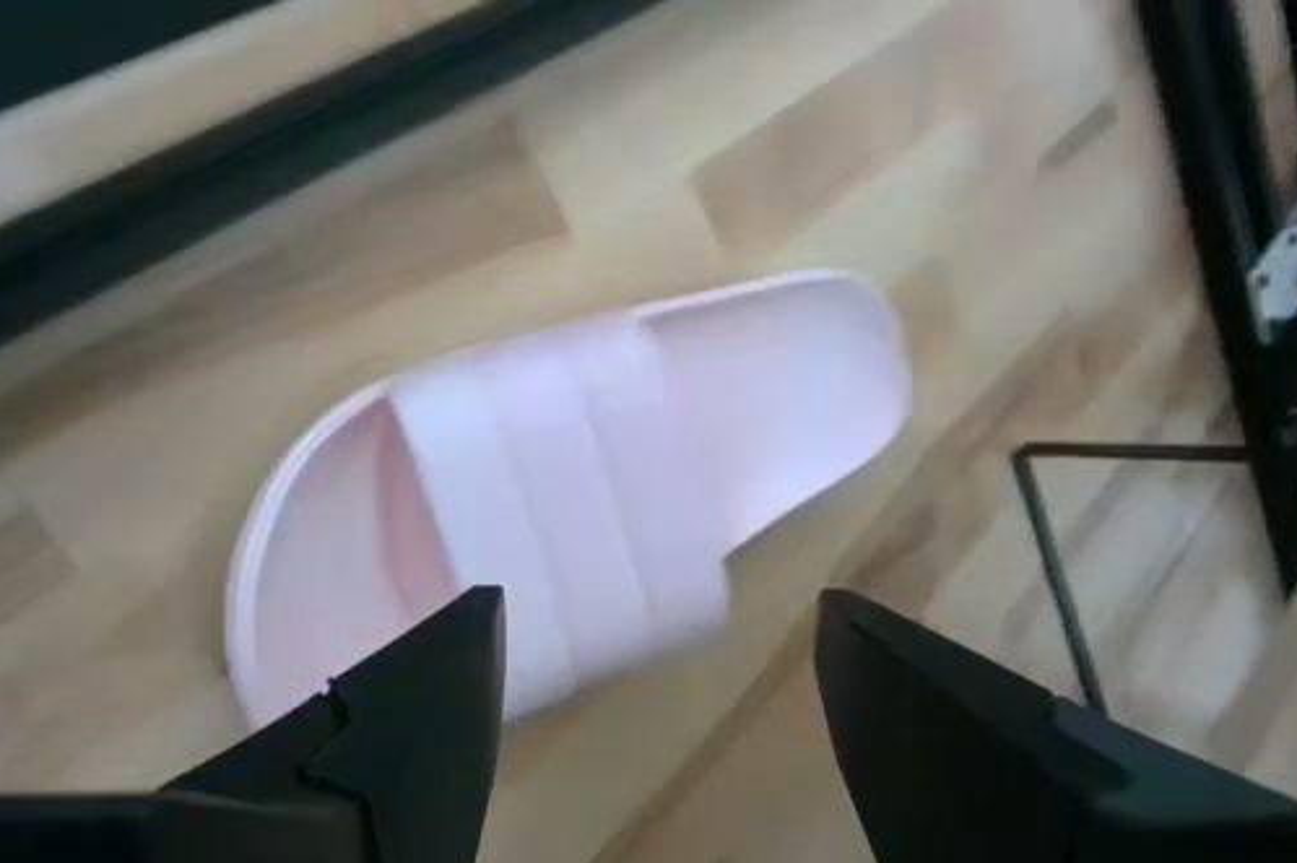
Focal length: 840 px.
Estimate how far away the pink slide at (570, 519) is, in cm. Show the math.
Actual span ≈ 9.3 cm
Endpoints: (524, 338), (610, 672)
Span in the image = sqrt((610 - 524)^2 + (672 - 338)^2) = 345 px
Depth = focal length * actual span / span in the image = 840 * 9.3 / 345 = 22.6 cm
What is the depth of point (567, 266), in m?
0.277
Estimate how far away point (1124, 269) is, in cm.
46.8
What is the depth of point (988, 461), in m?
0.407
